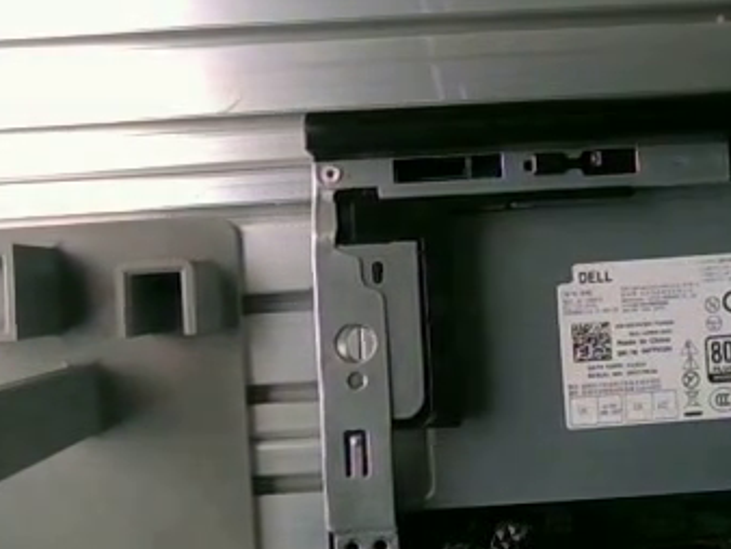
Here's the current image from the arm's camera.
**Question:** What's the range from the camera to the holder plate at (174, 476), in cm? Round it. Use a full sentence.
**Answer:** Along the camera's viewing axis, the holder plate at (174, 476) is 38 centimeters out.

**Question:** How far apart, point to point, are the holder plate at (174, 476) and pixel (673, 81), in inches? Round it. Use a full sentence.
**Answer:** The holder plate at (174, 476) and pixel (673, 81) sit about 11 inches from each other.

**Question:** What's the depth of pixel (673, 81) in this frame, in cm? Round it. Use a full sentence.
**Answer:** The distance between the lens and pixel (673, 81) is 37 centimeters.

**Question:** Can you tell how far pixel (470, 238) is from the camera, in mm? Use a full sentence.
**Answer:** Along the camera's viewing axis, pixel (470, 238) is 219 millimeters out.

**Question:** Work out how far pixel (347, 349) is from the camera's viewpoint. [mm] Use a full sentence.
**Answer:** The depth of pixel (347, 349) is 209 millimeters.

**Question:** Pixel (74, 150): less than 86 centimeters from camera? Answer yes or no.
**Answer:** Yes

